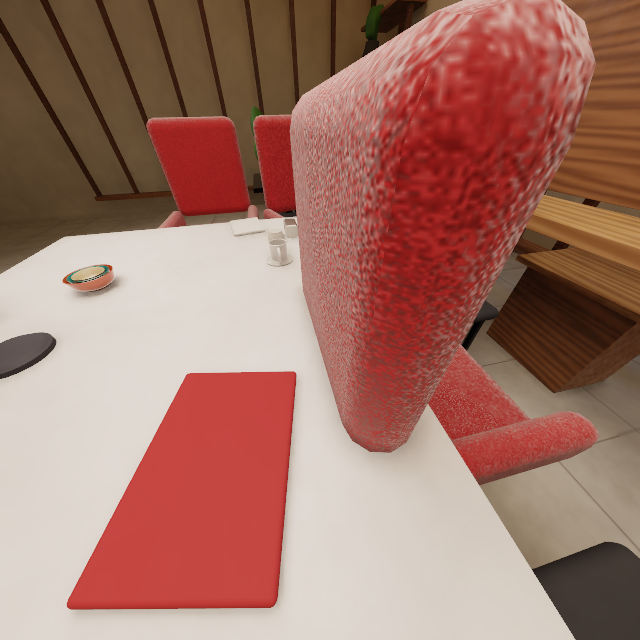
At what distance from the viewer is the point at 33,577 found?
0.282 m

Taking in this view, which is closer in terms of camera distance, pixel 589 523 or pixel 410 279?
pixel 410 279

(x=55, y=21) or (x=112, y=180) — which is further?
(x=112, y=180)

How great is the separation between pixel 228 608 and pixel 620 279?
180.9cm

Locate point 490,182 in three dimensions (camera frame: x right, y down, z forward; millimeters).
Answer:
(94, -76, 126)

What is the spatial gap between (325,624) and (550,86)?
47.6 cm

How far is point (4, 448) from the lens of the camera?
397mm

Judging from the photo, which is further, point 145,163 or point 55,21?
point 145,163

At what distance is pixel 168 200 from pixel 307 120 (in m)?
4.961

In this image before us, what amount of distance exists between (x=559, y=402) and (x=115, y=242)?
7.984 feet

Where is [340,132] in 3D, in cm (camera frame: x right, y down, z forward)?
(1.8, -16.6, 20.2)

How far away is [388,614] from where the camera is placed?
0.255 metres

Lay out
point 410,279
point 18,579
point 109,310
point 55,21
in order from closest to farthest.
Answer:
point 410,279, point 18,579, point 109,310, point 55,21

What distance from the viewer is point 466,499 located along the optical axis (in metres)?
0.331

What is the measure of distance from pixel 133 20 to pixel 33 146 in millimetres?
2256

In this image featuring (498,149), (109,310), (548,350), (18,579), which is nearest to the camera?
(498,149)

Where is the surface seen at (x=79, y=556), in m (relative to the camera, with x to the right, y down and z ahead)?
(-0.310, 0.305, 0.295)

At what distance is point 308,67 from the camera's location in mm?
3407

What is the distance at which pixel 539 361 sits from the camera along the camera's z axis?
1.318 meters

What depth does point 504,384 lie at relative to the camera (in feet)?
4.340

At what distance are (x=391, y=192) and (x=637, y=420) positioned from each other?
1.942 m

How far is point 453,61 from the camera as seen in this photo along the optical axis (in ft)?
0.355

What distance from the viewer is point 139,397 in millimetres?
467
